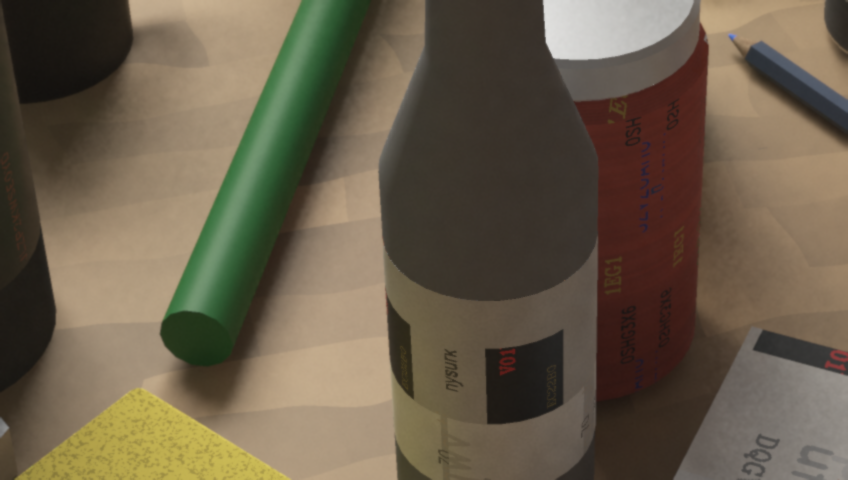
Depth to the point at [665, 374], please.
78.3 centimetres
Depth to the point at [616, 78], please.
69.8 centimetres
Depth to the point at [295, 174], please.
85.4 centimetres
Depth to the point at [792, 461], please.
71.8 centimetres
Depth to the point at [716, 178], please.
86.9 centimetres
